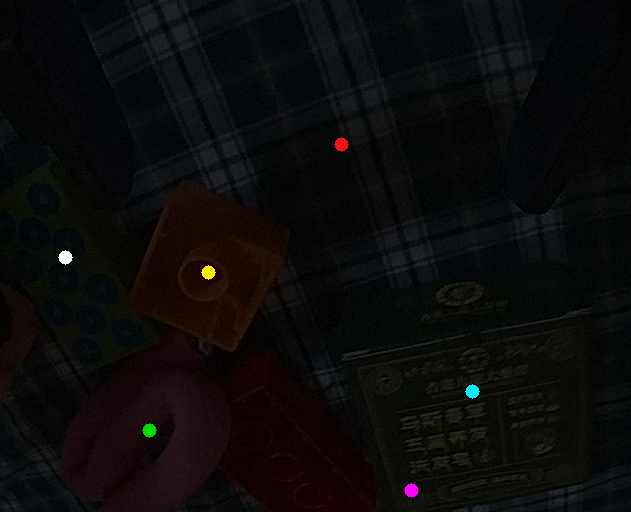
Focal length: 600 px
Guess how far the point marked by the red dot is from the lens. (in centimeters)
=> 15.4 centimeters
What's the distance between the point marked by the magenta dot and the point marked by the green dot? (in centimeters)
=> 7.9 centimeters
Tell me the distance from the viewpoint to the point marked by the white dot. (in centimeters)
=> 15.4 centimeters
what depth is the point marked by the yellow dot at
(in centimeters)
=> 15.4 centimeters
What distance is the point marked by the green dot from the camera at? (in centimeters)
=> 16.3 centimeters
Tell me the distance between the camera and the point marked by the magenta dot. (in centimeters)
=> 16.7 centimeters
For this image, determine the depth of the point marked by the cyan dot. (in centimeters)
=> 15.0 centimeters
